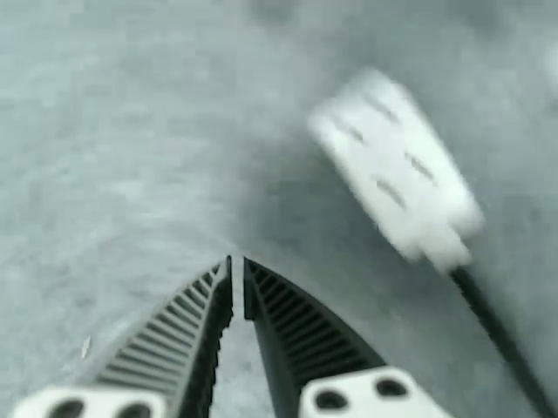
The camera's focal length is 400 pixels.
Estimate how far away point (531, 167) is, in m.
0.119
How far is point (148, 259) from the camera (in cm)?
15.0
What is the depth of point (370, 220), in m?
0.131
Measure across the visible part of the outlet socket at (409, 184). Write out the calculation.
Physical size ≈ 6.7 cm
Opposite edges: (343, 88), (464, 264)
Apparent size = √((464 - 343)² + (264 - 88)²) = 214 px
